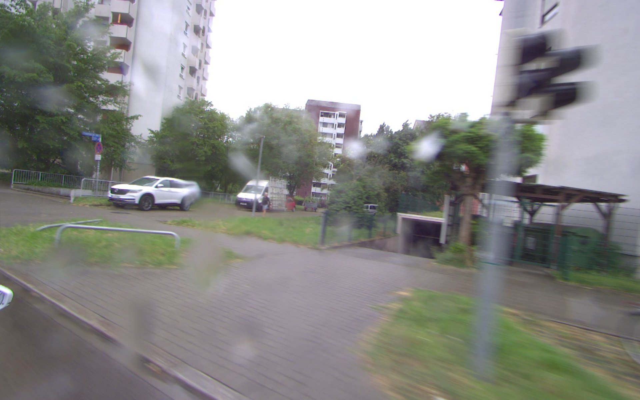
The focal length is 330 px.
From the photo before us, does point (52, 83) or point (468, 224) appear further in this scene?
point (52, 83)

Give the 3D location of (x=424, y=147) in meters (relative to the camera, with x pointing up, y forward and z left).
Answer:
(1.78, 9.97, -3.13)

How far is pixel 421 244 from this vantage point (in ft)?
91.2

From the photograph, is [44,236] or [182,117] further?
[182,117]

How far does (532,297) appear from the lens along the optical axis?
246 inches

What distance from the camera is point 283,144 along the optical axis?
3277cm

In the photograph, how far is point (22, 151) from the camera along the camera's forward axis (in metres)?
23.0

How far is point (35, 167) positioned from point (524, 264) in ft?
96.1

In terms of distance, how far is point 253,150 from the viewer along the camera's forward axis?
3477 centimetres

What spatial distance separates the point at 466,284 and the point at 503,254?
4.36 metres

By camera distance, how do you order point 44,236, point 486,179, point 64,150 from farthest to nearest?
point 64,150, point 486,179, point 44,236

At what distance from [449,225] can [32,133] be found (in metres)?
26.6

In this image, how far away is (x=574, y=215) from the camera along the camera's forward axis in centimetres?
1249

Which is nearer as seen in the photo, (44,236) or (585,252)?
(44,236)

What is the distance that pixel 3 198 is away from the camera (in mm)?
15301

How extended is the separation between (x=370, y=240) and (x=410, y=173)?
88.7ft

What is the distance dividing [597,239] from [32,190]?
29.2 m

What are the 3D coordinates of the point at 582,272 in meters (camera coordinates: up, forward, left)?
(-1.71, 9.21, -7.31)

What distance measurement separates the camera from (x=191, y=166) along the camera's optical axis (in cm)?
4186

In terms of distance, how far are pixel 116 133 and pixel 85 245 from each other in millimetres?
25328

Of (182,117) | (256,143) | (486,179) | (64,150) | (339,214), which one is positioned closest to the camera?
(486,179)

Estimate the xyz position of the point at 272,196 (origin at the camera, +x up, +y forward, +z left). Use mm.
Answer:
(1060, 28062, 4135)

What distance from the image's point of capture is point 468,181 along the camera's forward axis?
9560 mm
